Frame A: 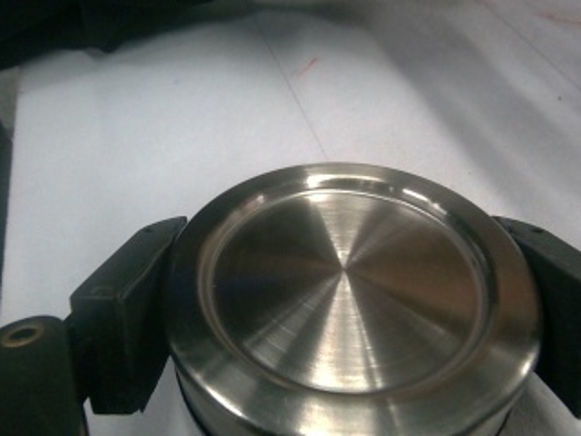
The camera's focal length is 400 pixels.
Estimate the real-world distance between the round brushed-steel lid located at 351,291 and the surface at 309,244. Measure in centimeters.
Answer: 1.3 centimeters.
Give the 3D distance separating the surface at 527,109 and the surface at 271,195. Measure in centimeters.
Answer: 10.4 centimeters.
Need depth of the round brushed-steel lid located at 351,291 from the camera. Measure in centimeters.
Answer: 7.1 centimeters.
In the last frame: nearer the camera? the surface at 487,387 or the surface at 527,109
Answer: The surface at 487,387.
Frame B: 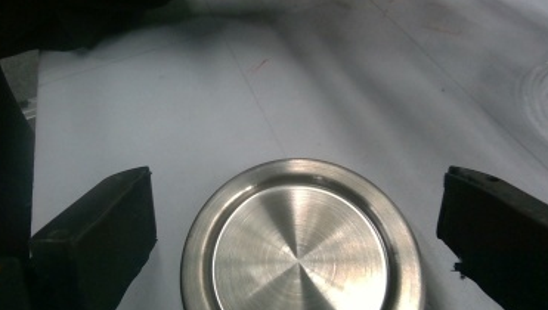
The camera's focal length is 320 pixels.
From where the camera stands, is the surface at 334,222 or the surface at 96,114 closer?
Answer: The surface at 334,222.
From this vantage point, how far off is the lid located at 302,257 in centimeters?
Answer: 9.7 centimeters.
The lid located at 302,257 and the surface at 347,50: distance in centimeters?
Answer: 12.1 centimeters.
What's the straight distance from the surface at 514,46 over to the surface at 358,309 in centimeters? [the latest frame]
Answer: 16.4 centimeters.
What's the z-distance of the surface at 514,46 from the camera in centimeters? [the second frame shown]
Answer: 17.0 centimeters.
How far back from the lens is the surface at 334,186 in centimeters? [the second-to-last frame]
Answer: 8.6 centimeters.
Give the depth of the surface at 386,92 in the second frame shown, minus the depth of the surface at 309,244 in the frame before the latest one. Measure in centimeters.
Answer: 7.9 centimeters.
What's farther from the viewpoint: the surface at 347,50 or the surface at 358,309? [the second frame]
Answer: The surface at 347,50.
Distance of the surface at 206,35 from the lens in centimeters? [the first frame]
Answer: 17.4 centimeters.
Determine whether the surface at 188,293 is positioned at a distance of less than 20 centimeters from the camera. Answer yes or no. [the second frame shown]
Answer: Yes.
